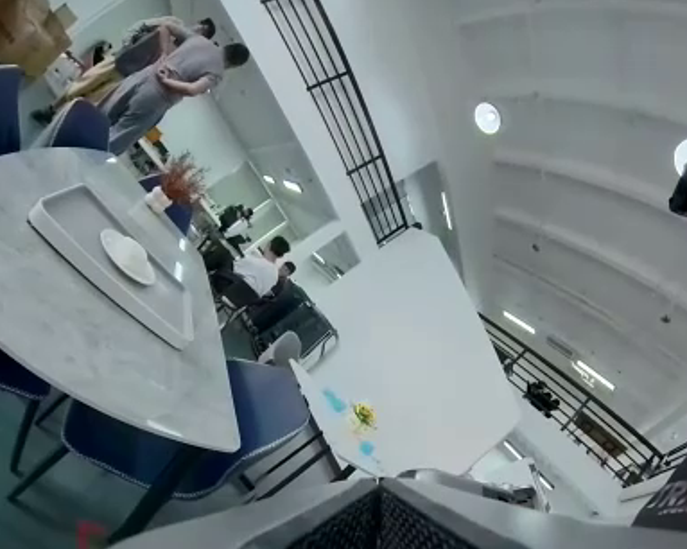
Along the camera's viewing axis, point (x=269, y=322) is 3.64 metres out.
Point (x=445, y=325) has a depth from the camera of 3.27 metres.
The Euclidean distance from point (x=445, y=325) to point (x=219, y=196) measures 5.48 metres.
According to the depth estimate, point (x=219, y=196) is 6.03 metres from the camera.
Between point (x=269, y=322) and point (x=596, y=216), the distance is 5.43 metres.
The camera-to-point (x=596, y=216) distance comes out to 3.53 metres.
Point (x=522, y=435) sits 3.13 metres from the camera.
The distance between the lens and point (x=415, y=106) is 4.69 metres.
